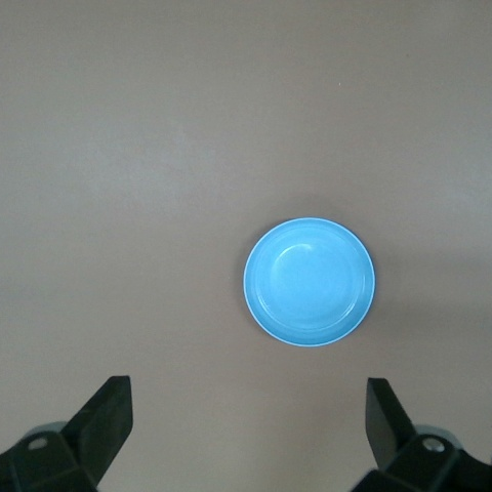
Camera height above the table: 0.626m
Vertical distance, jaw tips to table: 0.469m
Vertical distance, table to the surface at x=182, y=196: 0.000m
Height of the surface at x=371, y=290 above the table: 0.031m
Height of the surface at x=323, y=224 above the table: 0.019m
